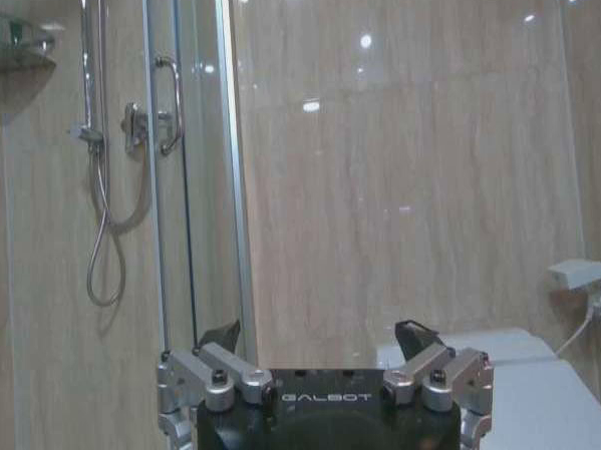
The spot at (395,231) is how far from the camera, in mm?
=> ~1059 millimeters
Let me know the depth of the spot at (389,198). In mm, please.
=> ~1070 millimeters
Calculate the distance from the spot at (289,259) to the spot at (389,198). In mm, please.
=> ~363 millimeters
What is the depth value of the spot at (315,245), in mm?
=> ~1076 millimeters
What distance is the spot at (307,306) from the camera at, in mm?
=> ~1058 millimeters
